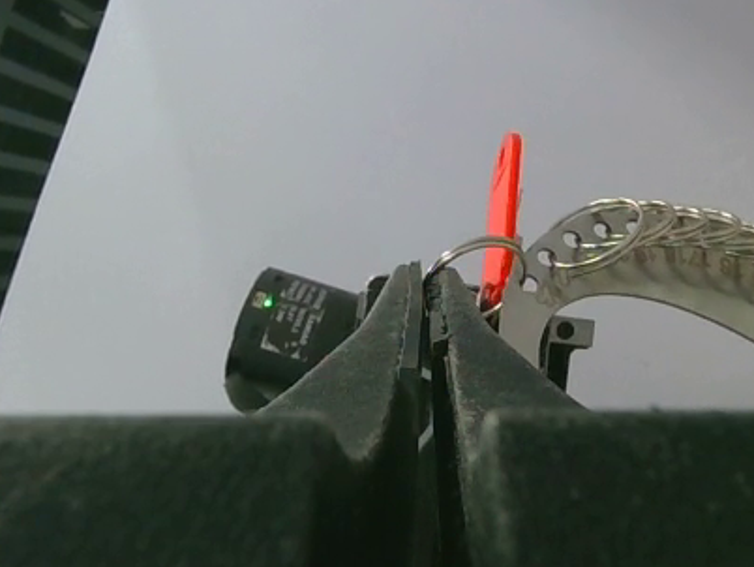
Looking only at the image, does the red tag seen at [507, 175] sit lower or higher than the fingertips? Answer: higher
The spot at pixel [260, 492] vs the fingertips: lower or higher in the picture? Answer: lower
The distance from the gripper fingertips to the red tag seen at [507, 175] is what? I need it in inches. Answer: 1.8 inches
